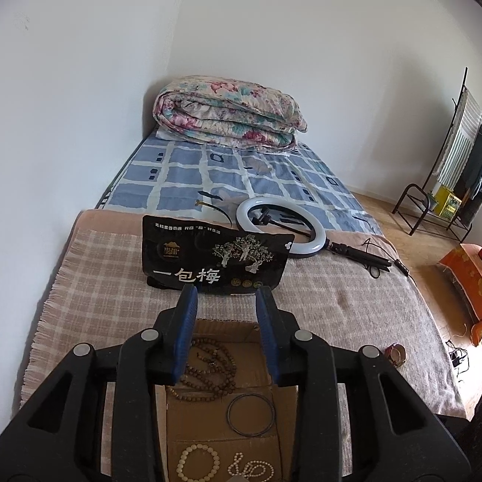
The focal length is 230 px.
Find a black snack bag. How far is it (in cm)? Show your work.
Position in the image: (217, 258)
Edges: (142, 250), (284, 266)
Span in pixels = √((284 − 142)² + (266 − 250)²) = 143 px
Physical span ≈ 23.6 cm
Distance = focal length × physical span / span in pixels = 230 × 23.6 / 143 = 38.0 cm
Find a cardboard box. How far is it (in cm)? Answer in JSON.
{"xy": [190, 422], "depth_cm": 22.7}
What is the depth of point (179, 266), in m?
0.361
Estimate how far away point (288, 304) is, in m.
0.422
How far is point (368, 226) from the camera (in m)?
0.765
